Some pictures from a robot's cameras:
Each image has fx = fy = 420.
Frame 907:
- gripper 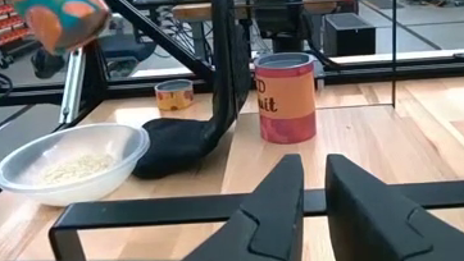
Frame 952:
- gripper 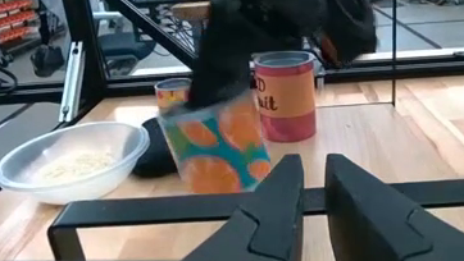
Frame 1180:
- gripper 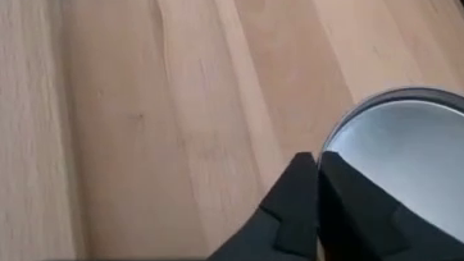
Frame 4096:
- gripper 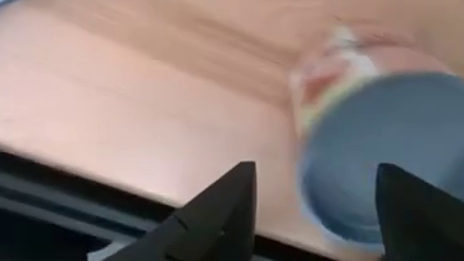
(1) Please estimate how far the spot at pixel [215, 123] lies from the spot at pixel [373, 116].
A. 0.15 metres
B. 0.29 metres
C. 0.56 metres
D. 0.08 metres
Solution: D. 0.08 metres
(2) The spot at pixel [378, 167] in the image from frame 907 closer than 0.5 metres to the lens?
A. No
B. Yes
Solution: B. Yes
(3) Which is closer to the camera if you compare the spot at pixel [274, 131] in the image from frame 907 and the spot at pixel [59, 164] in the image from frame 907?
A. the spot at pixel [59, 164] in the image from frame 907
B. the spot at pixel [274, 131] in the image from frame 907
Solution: B. the spot at pixel [274, 131] in the image from frame 907
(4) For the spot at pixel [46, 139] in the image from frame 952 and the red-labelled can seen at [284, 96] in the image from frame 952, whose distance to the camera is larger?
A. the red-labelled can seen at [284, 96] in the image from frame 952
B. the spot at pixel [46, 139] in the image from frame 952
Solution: B. the spot at pixel [46, 139] in the image from frame 952
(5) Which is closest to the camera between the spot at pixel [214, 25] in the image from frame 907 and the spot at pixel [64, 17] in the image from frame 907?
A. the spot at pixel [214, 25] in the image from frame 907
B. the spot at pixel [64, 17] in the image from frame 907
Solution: B. the spot at pixel [64, 17] in the image from frame 907
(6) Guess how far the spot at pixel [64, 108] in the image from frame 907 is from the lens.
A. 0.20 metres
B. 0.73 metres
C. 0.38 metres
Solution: B. 0.73 metres
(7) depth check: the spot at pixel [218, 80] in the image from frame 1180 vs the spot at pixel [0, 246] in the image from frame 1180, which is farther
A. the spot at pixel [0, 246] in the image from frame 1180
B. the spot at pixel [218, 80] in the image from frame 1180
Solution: B. the spot at pixel [218, 80] in the image from frame 1180
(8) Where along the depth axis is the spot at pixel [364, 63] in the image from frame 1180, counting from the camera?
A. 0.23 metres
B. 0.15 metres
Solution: A. 0.23 metres
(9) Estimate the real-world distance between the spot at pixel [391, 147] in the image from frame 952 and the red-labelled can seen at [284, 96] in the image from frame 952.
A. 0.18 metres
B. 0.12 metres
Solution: B. 0.12 metres
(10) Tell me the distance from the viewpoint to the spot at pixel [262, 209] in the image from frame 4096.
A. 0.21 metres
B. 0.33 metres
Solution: A. 0.21 metres
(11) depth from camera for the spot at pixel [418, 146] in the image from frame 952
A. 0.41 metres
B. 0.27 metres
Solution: A. 0.41 metres
